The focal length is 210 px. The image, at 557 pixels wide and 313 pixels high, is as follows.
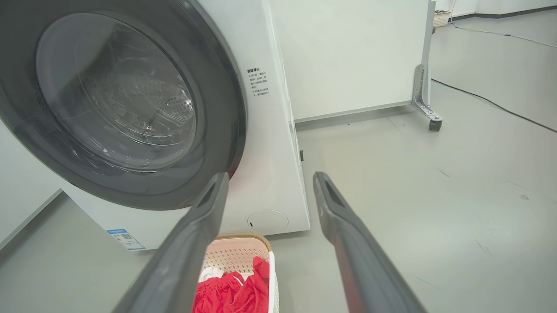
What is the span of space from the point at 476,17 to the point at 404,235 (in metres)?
3.457

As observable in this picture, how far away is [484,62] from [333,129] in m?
1.191

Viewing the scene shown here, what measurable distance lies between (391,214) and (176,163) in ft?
1.907

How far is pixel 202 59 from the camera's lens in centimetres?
32.6

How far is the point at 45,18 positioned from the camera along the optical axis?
0.298 metres

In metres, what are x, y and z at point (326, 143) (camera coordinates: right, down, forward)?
(0.226, -0.141, 1.003)

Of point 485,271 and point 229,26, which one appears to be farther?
point 485,271

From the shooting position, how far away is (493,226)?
1.665ft

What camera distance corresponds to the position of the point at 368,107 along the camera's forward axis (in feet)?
3.316

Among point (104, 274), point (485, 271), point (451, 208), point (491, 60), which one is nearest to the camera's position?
point (485, 271)

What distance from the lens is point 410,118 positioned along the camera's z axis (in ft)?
3.298

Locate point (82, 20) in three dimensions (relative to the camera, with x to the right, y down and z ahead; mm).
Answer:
(-299, -234, 310)

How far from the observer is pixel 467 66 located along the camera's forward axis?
134.3 cm

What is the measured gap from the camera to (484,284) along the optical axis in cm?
42.0

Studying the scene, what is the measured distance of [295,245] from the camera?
611 millimetres

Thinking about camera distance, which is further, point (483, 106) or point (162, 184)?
point (483, 106)

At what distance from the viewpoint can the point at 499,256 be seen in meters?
0.452

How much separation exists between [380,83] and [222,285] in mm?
985

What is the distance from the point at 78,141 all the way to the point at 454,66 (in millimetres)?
1973

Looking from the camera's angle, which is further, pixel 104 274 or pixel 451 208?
pixel 104 274

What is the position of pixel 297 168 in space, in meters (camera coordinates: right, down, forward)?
(0.044, -0.012, 0.479)

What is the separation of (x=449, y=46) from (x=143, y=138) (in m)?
2.470

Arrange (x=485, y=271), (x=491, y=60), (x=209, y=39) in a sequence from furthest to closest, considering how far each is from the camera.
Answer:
1. (x=491, y=60)
2. (x=485, y=271)
3. (x=209, y=39)
